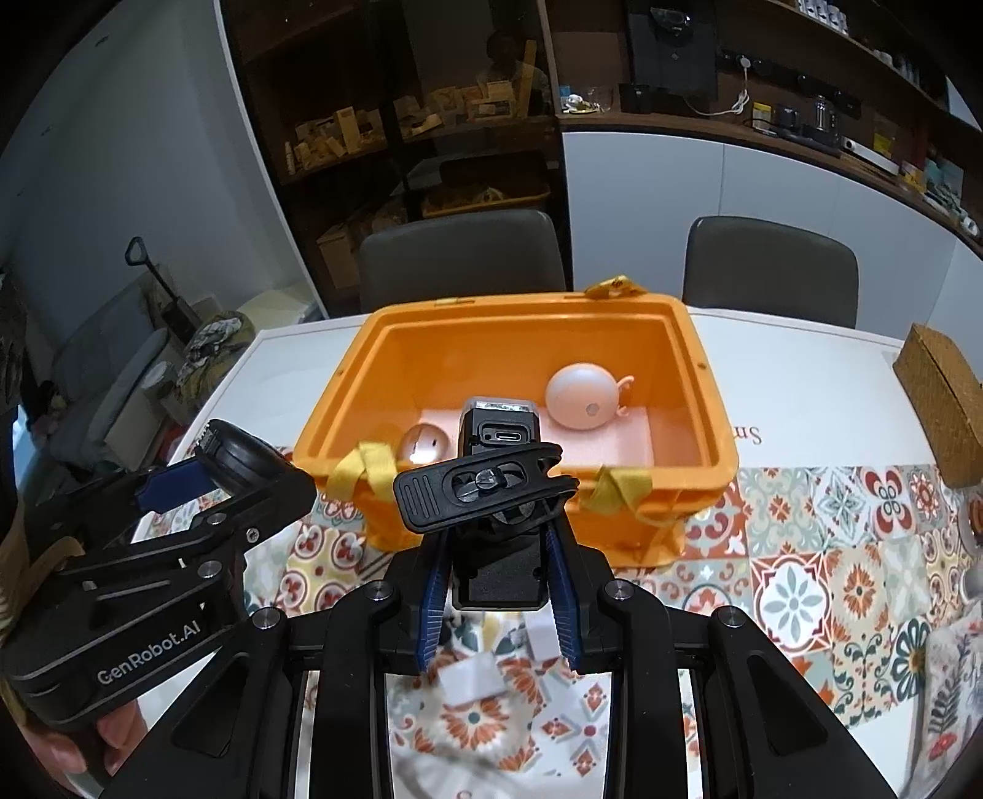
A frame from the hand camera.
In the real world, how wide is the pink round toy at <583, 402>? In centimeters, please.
7.3 cm
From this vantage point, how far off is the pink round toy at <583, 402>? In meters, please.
0.346 m
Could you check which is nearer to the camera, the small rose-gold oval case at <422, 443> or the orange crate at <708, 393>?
the orange crate
